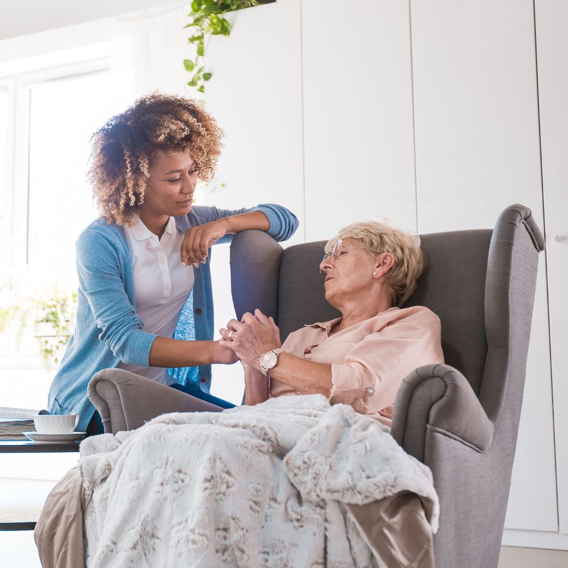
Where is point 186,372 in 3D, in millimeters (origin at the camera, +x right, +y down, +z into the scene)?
(-303, 276, 2004)

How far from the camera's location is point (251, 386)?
177 centimetres

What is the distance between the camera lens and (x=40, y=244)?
164 inches

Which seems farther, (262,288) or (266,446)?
(262,288)

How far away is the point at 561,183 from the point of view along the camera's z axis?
2.46 metres

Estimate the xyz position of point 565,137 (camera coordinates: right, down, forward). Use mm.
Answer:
(1080, -565, 2477)

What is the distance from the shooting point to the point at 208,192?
324 cm

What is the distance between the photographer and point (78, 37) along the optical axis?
397 centimetres

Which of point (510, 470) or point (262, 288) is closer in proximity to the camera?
point (510, 470)

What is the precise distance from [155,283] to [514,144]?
153 centimetres

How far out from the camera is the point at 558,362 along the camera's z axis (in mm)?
2418

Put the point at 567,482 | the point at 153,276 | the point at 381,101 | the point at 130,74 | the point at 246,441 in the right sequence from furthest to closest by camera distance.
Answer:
the point at 130,74 → the point at 381,101 → the point at 567,482 → the point at 153,276 → the point at 246,441

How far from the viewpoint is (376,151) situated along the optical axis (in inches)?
109

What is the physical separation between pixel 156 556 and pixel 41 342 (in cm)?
289

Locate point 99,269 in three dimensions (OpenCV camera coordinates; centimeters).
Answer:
(-51, -4, 180)

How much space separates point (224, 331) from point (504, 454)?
734 millimetres

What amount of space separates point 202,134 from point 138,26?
2101 millimetres

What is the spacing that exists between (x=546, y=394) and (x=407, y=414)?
1.48 meters

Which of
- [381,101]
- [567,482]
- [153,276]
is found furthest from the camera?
[381,101]

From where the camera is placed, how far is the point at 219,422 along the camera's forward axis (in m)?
1.25

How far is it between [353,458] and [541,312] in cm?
163

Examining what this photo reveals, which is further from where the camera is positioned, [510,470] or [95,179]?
[95,179]

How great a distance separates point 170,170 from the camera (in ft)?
6.25
